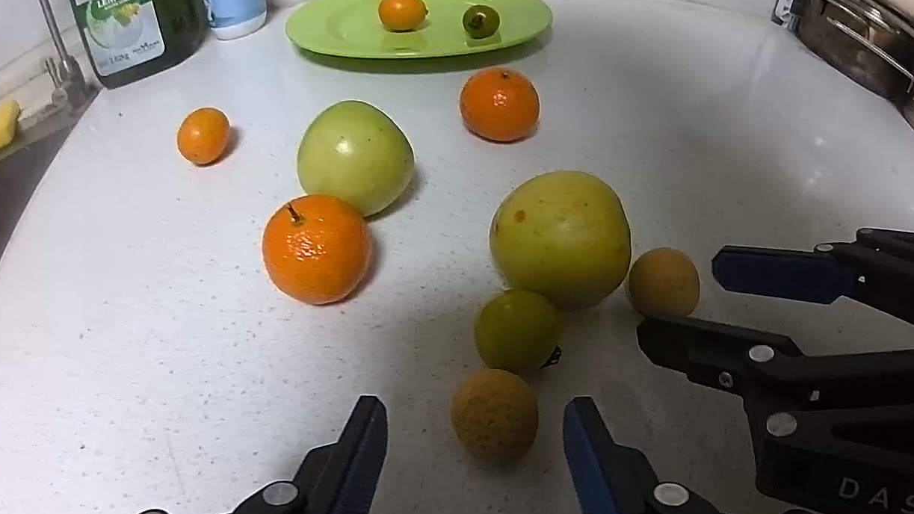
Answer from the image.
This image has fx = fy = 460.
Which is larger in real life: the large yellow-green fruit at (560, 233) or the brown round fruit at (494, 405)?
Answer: The large yellow-green fruit
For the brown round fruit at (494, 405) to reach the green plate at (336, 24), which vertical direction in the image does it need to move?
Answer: Up
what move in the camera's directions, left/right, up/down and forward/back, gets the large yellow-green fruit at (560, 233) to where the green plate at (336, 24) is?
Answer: Left by 14.5 cm, then up by 21.0 cm, then forward by 19.1 cm
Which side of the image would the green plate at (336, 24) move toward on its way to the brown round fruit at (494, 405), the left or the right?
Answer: Right
